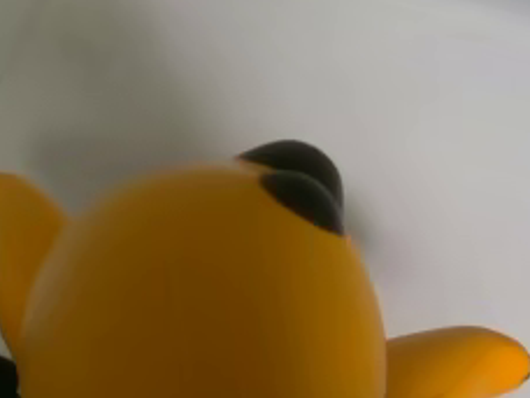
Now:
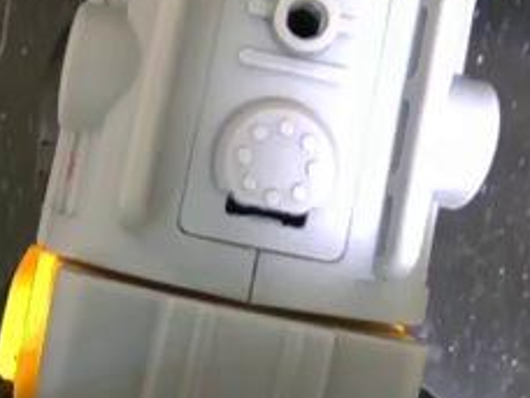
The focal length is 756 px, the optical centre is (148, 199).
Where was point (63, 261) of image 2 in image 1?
moved
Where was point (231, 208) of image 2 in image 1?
out of view
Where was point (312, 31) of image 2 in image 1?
out of view
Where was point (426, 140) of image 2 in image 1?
out of view
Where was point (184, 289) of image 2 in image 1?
out of view
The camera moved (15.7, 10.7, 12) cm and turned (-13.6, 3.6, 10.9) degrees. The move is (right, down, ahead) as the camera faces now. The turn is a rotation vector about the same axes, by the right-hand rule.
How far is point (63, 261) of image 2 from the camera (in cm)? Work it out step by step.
Match in image 1: it moved, so can't triangulate
Depth ≈ 8.8 cm
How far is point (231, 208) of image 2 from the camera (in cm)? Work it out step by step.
Match in image 1: out of view, so can't triangulate
Depth ≈ 8.3 cm
